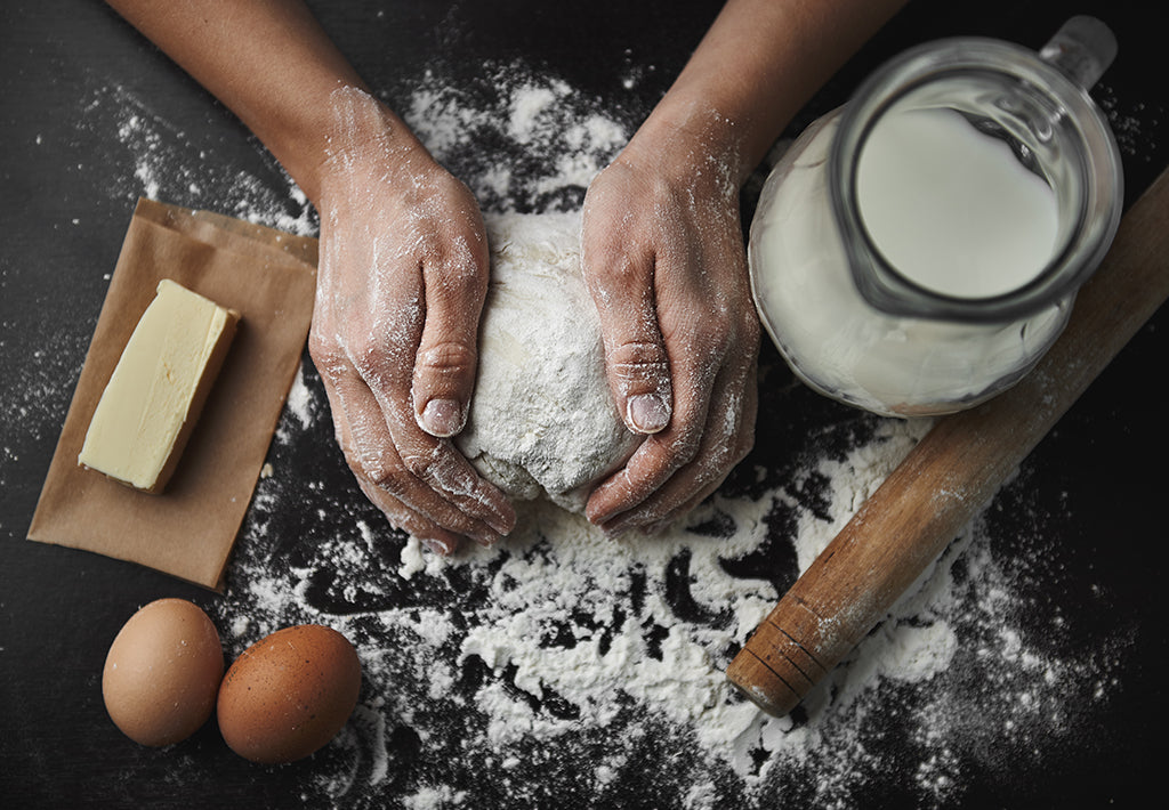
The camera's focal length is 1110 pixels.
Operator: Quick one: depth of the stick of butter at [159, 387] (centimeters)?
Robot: Approximately 46.1 cm
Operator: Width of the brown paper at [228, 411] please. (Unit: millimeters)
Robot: Approximately 85 mm
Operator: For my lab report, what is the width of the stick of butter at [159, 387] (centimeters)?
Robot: Approximately 3.9 cm
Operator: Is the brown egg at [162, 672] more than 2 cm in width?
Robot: Yes
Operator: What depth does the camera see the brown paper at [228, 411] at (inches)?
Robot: Approximately 19.0 in
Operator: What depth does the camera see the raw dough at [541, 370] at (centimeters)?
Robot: Approximately 40.9 cm
